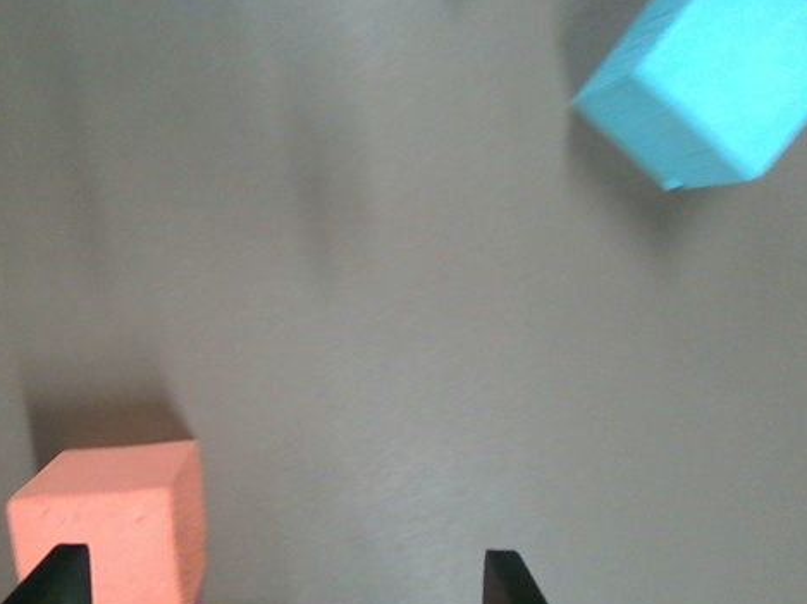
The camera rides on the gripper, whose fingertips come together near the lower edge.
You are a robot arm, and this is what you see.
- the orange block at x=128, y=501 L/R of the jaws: Left
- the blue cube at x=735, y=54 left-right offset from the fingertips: 15 centimeters right
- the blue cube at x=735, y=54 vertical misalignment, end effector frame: 15 centimeters up
